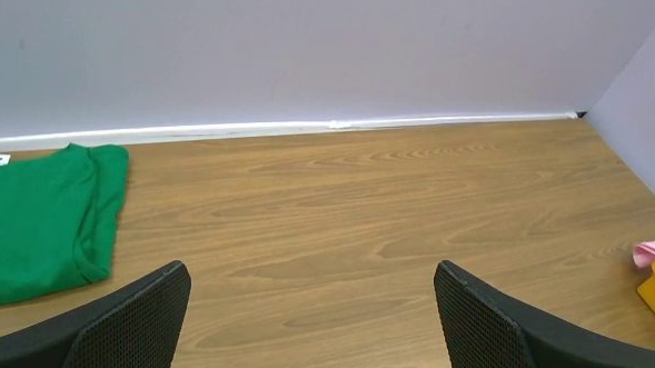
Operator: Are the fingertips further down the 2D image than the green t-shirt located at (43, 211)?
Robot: yes
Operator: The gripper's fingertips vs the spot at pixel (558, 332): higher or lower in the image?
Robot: higher
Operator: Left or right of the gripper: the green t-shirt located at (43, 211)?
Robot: left
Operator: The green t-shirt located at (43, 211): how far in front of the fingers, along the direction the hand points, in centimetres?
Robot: 22.7
